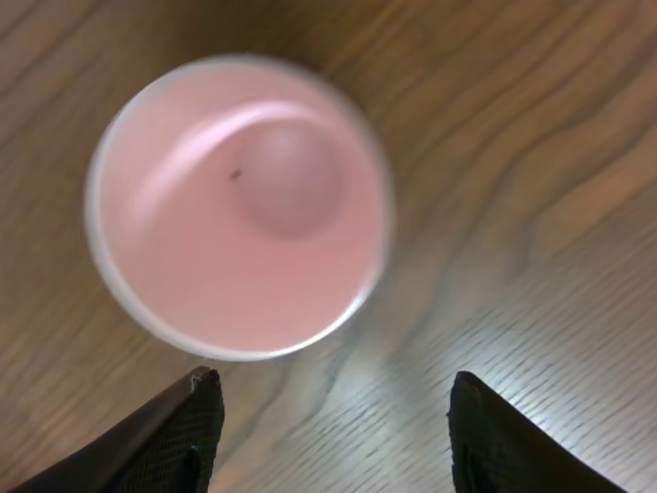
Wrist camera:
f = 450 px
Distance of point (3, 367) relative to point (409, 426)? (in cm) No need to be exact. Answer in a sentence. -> The 3D distance between point (409, 426) and point (3, 367) comes to 21 cm.
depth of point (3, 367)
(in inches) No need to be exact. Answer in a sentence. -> Point (3, 367) is at a depth of 9 in.
